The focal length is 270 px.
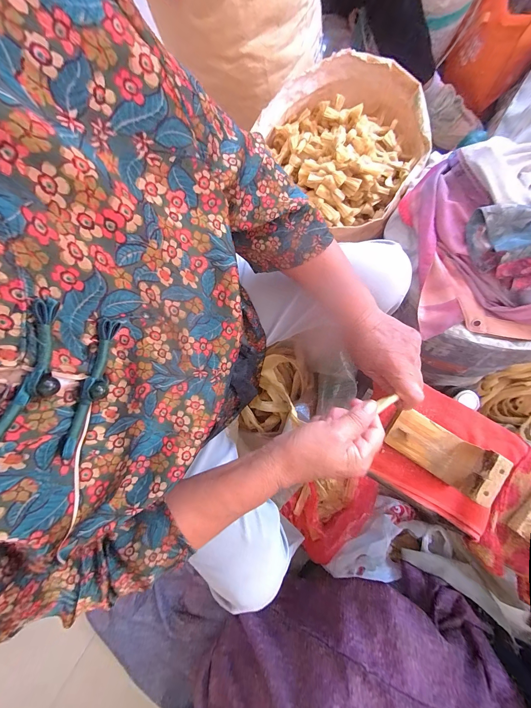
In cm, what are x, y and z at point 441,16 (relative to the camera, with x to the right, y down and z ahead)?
(45.3, -86.7, 70.5)

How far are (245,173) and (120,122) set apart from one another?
128 millimetres

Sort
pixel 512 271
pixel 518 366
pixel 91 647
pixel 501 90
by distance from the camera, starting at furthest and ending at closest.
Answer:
pixel 91 647 → pixel 501 90 → pixel 518 366 → pixel 512 271

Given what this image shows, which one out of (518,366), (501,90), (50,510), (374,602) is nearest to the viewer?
(50,510)

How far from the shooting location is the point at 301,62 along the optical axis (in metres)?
0.62

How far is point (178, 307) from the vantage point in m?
0.19

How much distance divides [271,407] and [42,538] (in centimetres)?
52.3

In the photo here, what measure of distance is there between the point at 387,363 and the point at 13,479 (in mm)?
322

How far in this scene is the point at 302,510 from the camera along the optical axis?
73.0 centimetres

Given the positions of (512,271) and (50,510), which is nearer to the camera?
(50,510)

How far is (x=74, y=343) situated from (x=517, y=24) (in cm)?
119.3

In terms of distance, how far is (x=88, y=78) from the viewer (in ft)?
0.41

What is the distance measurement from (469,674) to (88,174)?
0.80m

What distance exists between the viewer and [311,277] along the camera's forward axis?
32.7 centimetres

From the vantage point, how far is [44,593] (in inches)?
7.80

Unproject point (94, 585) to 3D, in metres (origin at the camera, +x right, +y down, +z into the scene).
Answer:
(-0.144, 0.195, 0.231)

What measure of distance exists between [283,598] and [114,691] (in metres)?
1.00

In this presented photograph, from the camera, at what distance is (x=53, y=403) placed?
0.477 ft

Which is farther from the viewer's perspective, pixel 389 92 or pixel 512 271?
pixel 389 92

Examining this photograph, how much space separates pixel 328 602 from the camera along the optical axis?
53.5 centimetres

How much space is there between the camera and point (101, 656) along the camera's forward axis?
3.759 ft

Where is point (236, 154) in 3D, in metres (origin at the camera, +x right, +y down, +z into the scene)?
(-0.024, -0.167, 0.230)
